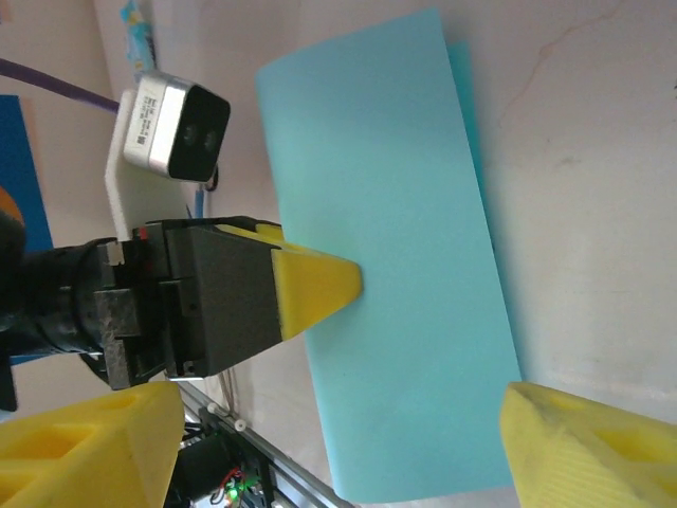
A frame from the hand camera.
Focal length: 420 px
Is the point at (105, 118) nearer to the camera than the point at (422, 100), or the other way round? point at (422, 100)
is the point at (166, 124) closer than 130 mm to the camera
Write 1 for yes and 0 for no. 0
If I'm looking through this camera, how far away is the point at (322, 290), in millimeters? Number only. 163
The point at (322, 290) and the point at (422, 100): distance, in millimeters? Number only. 87
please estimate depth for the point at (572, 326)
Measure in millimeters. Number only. 156
